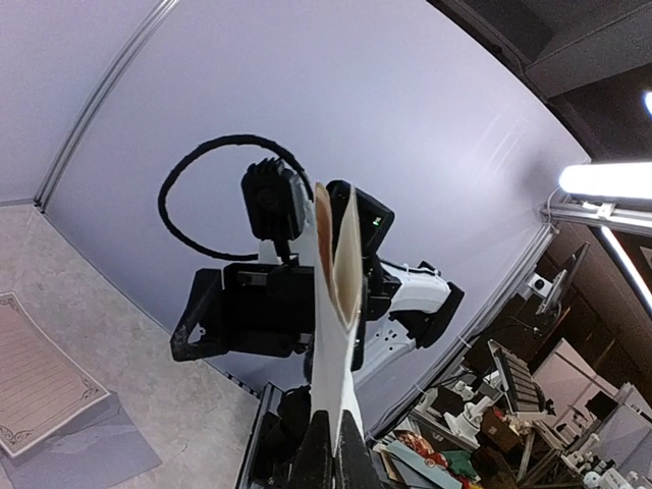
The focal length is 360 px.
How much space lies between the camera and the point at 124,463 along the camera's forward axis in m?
0.357

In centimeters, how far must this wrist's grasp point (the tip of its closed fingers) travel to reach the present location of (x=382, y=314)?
29.8

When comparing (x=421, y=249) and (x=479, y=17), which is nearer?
(x=421, y=249)

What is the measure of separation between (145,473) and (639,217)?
84.2 centimetres

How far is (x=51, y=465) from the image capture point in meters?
0.272

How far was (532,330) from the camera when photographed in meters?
0.719

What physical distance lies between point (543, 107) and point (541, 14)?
266.5 cm

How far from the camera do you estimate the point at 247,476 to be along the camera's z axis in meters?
0.491

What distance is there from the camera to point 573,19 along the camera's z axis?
2016 mm

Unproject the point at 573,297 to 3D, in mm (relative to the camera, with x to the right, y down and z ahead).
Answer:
(3641, 782, 4443)

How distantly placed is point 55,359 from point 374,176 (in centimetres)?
66.5

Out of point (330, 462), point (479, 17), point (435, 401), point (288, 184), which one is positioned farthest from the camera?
point (479, 17)

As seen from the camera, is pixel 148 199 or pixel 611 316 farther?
pixel 611 316

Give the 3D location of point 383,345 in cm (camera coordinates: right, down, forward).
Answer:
(9.2, 16.4, 56.8)

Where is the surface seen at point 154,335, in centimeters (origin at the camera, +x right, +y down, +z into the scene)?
(-34.5, 18.1, 64.9)

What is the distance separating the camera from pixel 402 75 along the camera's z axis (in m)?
0.702

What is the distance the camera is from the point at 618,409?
7.567 feet

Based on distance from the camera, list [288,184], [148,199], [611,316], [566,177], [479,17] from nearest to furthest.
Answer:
1. [288,184]
2. [566,177]
3. [148,199]
4. [479,17]
5. [611,316]

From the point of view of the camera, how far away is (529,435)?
9.413 feet

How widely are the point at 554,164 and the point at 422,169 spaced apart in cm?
34.7

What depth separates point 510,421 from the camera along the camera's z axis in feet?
8.864

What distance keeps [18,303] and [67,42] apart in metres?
0.485

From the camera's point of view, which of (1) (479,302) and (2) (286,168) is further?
(1) (479,302)

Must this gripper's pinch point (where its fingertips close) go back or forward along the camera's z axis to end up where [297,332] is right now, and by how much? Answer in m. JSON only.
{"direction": "forward", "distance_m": 0.164}

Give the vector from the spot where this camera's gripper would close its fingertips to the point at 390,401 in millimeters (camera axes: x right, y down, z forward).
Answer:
(151, 326, 708)

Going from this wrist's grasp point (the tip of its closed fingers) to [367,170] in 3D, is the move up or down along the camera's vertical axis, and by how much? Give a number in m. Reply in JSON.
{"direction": "up", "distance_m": 0.204}

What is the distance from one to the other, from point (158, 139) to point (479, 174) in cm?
71.0
